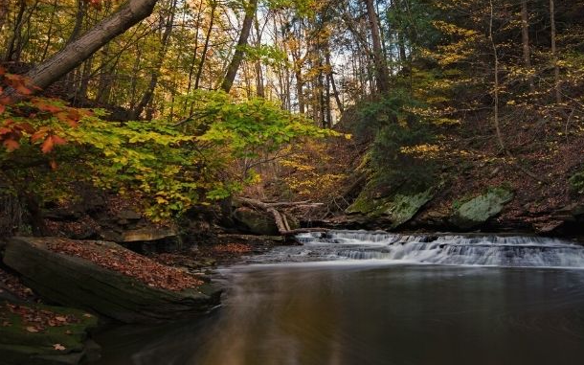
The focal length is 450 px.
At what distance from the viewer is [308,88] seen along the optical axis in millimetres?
32195

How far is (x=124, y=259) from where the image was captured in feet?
27.2

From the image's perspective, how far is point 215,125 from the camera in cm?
502

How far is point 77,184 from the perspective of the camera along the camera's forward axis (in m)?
10.9

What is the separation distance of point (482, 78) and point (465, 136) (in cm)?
274

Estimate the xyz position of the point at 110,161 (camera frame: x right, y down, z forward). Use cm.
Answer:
(-208, -25, 537)

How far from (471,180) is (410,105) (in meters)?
3.73

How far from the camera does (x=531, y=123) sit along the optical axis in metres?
17.6

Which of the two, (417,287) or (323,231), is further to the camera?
(323,231)

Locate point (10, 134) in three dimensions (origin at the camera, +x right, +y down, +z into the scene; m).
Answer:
(-1.81, -0.31, 3.04)

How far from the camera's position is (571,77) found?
1169 centimetres

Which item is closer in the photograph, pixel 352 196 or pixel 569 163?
pixel 569 163

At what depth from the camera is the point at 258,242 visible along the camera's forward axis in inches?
681

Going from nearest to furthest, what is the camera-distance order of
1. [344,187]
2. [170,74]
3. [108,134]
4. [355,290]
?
1. [108,134]
2. [355,290]
3. [170,74]
4. [344,187]

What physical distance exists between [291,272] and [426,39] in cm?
1253

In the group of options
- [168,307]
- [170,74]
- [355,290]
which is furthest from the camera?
[170,74]

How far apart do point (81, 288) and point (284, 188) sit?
19.6 m

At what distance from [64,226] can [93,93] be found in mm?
4295

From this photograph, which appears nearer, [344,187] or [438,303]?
[438,303]

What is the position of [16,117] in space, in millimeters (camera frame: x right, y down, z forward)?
(-2309, -550, 3969)

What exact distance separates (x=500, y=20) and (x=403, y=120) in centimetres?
678

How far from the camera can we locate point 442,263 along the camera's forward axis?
13026mm

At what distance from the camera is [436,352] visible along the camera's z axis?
5.74 metres
